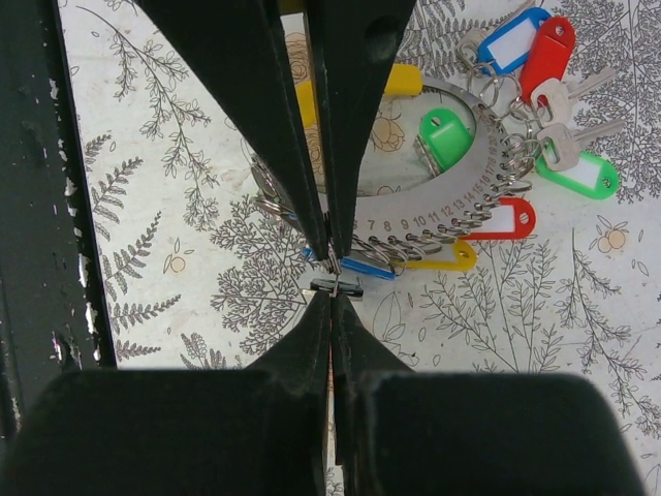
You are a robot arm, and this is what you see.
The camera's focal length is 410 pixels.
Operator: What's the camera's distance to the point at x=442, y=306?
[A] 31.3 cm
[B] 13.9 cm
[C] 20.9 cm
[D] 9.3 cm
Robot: C
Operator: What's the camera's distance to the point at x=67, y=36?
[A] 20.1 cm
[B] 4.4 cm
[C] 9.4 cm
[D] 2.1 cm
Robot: A
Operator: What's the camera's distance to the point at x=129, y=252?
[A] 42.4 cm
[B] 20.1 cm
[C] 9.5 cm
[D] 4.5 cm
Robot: B
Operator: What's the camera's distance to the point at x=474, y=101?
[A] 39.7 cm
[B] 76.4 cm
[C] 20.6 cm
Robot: C
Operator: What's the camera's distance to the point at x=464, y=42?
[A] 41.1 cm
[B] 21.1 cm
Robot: B
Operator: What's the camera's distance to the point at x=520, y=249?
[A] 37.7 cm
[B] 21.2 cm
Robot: B
